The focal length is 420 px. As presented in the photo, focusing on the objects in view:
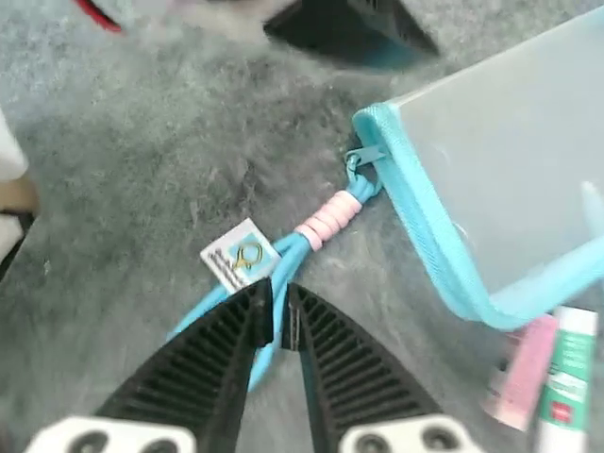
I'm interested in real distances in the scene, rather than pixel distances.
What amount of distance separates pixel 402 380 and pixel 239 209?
13.7 centimetres

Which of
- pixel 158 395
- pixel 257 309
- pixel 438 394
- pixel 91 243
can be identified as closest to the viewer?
pixel 158 395

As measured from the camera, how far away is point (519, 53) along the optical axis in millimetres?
241

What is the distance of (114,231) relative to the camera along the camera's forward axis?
19.9 cm

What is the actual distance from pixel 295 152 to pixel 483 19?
132 millimetres

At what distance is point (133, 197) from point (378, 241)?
0.122m

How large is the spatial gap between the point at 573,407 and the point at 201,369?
204 mm

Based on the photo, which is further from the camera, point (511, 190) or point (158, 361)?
point (511, 190)

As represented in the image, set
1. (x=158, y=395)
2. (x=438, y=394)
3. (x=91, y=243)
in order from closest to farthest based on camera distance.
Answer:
1. (x=158, y=395)
2. (x=91, y=243)
3. (x=438, y=394)

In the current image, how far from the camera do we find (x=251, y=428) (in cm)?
20.3

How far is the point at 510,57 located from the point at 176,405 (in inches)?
9.68

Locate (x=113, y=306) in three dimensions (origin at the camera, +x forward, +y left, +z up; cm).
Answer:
(19.7, 9.1, -3.7)

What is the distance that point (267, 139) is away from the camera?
8.40 inches

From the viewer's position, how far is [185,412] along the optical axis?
8.1 cm

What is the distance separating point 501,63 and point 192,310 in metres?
0.211

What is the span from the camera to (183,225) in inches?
8.03

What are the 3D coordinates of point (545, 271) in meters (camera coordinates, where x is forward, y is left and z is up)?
(0.232, -0.127, -0.024)

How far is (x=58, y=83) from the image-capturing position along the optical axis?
0.198 m

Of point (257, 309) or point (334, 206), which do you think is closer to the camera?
point (257, 309)

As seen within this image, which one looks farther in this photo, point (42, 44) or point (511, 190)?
point (511, 190)

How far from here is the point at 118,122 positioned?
20.2 centimetres

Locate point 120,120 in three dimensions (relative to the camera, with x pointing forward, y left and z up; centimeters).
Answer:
(20.2, 9.0, 5.0)

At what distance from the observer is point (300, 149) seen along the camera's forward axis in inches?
8.50
